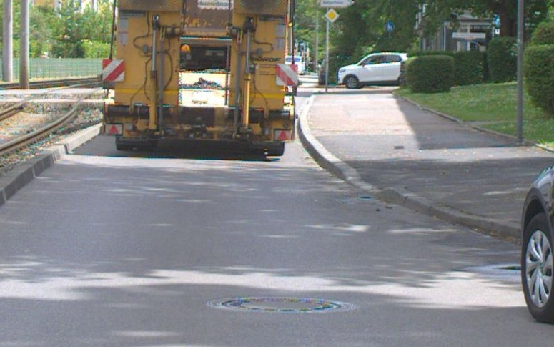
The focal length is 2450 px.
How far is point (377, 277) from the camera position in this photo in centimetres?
1620

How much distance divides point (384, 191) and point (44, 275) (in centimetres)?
1018

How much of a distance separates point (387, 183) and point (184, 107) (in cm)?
529

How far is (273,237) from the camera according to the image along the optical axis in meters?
19.8

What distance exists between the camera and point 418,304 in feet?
47.6

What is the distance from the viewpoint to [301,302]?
14534mm

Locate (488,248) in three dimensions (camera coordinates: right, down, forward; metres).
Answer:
(1.63, 0.57, 19.02)

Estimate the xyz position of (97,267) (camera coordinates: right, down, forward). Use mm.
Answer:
(-1220, 632, 16656)

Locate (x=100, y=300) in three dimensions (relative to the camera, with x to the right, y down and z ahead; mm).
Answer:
(-1040, 743, 14423)

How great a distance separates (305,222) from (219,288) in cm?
600

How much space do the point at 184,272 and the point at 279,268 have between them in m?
0.81

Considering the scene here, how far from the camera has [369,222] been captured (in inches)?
839

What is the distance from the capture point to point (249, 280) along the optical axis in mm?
15782

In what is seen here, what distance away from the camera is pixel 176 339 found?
1255 centimetres

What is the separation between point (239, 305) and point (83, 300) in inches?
37.8

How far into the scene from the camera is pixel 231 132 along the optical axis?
105 feet

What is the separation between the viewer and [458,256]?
59.8ft
